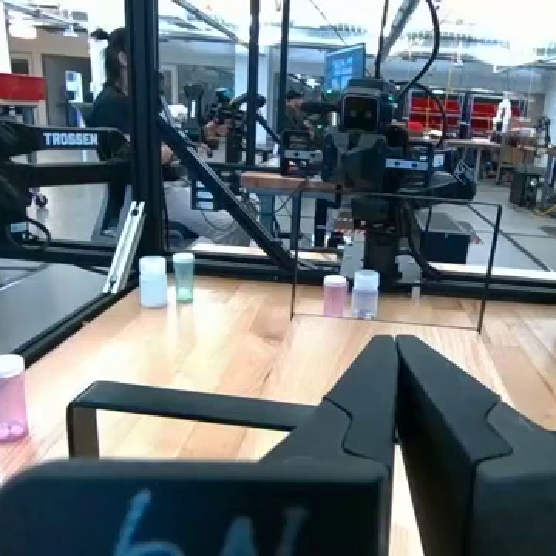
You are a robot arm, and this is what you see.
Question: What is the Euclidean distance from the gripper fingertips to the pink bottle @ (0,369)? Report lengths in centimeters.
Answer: Approx. 36.7 centimeters.

